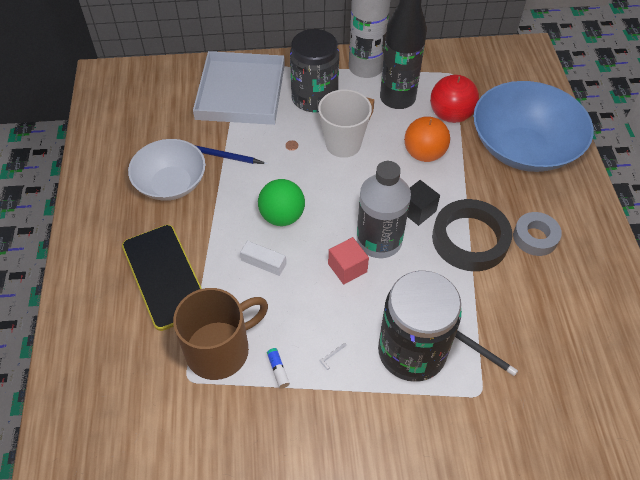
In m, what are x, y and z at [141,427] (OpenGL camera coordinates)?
(-0.213, -0.224, -0.826)

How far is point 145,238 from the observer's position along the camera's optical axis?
971mm

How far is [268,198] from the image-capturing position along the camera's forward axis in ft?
3.107

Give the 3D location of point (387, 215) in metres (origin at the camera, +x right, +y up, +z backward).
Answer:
(0.086, 0.031, -0.881)

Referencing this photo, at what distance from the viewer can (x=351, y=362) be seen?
874mm

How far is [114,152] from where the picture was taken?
1.073m

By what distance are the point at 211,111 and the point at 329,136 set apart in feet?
0.662

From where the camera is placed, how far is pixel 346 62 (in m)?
1.193

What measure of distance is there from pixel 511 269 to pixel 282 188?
33.4 centimetres

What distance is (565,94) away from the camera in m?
1.072

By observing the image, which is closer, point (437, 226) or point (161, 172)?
point (437, 226)

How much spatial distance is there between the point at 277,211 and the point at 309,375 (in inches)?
8.98

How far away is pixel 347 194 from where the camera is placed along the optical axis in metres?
1.027

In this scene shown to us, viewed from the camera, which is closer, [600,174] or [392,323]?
[392,323]

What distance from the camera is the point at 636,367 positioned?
87.2 centimetres

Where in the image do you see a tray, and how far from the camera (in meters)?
(240,88), 1.150 meters

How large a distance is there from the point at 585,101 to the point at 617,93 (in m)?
0.122

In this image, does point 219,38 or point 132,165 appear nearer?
point 132,165
